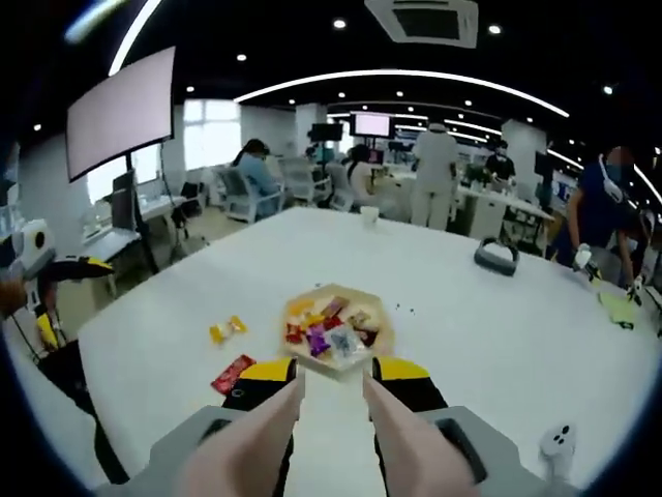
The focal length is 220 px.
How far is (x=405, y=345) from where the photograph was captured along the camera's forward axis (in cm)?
36.3

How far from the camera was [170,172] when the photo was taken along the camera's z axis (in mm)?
3431

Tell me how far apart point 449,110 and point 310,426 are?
22.479 feet

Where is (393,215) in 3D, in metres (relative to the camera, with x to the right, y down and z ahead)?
(0.674, -0.465, 2.418)

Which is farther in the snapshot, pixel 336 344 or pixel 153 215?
pixel 153 215

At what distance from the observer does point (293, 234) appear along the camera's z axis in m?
0.816

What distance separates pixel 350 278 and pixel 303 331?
0.225m

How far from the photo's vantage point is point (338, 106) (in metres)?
5.460

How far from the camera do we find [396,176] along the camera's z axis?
2597 millimetres

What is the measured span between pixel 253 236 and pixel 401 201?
2.146m

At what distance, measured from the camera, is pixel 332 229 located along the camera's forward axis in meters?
0.874

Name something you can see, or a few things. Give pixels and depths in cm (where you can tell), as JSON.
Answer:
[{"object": "small white controller", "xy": [559, 440]}, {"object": "white table", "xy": [465, 342], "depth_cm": 35.5}, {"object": "dark headset", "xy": [497, 256], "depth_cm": 58.5}, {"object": "yellow packet", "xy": [228, 329], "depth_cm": 36.5}, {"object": "tray", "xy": [336, 326], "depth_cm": 38.3}, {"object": "paper cup", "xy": [369, 215], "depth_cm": 85.9}]

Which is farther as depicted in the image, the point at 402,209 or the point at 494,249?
the point at 402,209

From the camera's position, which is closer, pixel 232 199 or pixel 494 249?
pixel 494 249

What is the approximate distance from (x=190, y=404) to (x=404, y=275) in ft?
1.864

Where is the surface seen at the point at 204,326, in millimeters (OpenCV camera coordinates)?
(-271, 146, 382)

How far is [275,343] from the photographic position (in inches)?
14.42

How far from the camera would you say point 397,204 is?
243.7 centimetres
